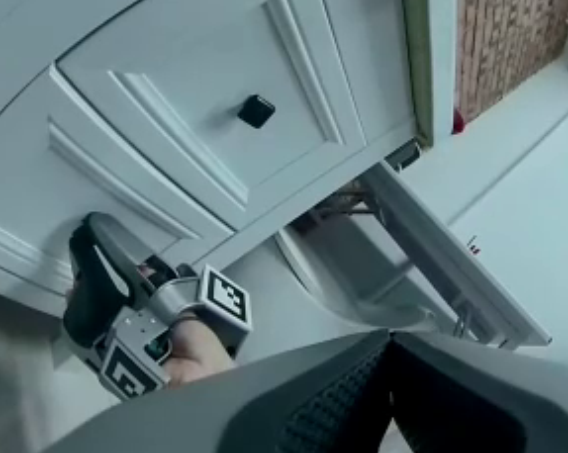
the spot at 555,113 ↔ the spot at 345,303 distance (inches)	54.6
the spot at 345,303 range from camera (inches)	28.8
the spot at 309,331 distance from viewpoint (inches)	25.5
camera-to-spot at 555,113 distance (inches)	38.6
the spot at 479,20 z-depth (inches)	30.0
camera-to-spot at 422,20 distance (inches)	9.8
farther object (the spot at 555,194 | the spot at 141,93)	spot at 555,194
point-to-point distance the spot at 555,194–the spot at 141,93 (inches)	54.2
